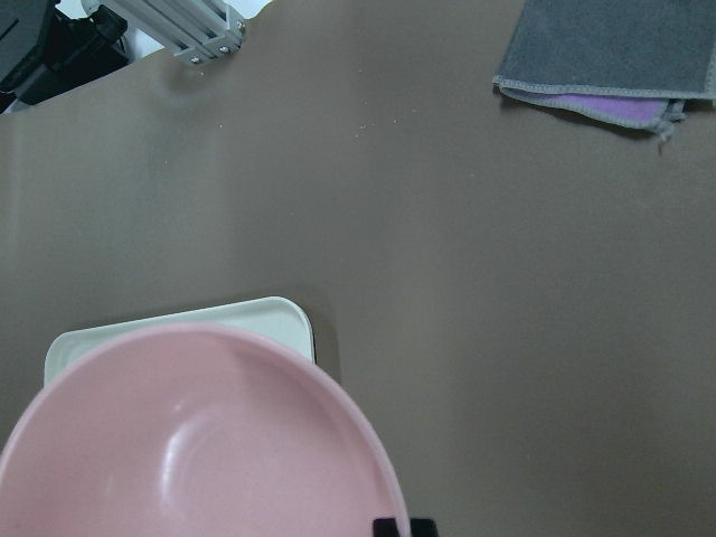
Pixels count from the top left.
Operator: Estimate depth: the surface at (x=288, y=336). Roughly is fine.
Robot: About 419 mm
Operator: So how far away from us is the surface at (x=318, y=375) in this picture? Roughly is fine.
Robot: About 180 mm
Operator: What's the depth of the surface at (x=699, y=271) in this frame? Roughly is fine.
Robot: About 309 mm
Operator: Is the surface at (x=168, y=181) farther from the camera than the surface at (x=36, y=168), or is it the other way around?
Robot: The surface at (x=36, y=168)
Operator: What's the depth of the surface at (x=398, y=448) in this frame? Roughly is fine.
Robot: About 370 mm
